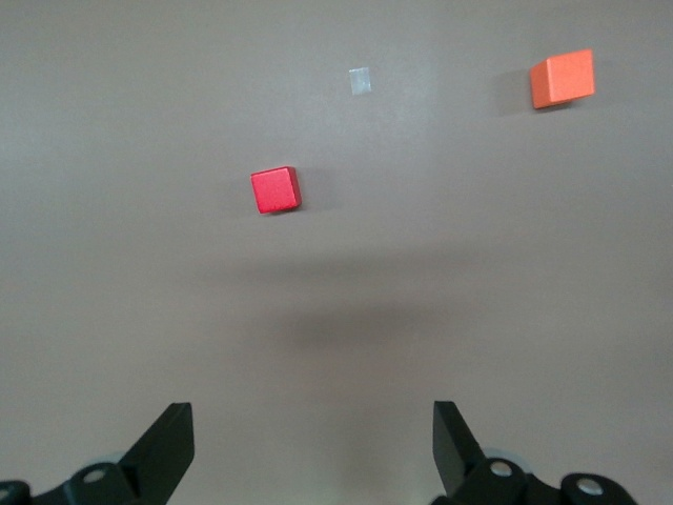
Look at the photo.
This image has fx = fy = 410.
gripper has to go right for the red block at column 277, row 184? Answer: No
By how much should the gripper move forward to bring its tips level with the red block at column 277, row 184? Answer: 13.2 in forward.
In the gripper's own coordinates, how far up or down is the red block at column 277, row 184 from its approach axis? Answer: 4.7 in up.
